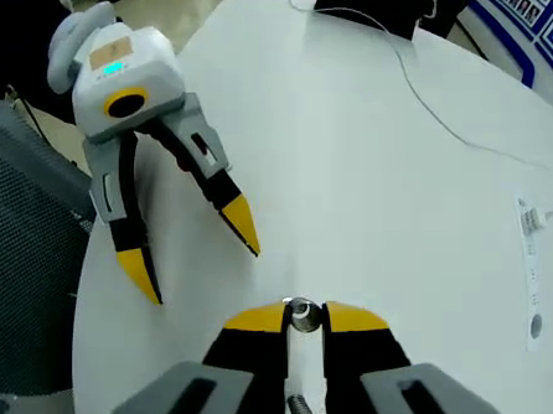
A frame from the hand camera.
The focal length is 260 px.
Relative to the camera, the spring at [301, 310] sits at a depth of 11.9 centimetres.
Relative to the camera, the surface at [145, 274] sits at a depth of 16.8 centimetres.
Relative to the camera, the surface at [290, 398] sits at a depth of 18.6 centimetres.
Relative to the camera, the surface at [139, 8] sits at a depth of 161.0 centimetres.
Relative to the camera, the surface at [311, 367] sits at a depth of 20.3 centimetres.
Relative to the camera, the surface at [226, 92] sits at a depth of 31.3 centimetres.
